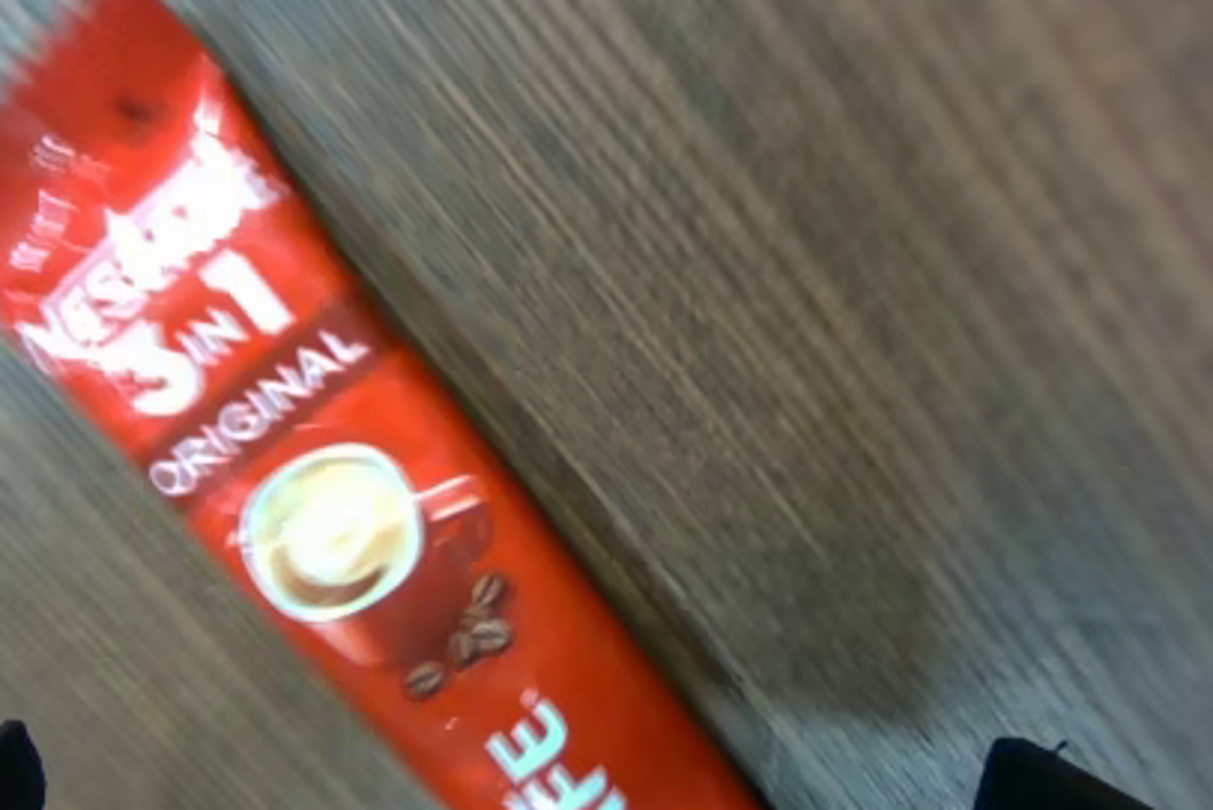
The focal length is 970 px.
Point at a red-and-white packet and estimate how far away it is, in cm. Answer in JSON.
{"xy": [109, 204], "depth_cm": 9.7}
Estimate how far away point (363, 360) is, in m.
0.098
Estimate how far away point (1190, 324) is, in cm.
9.6
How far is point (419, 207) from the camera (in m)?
0.099
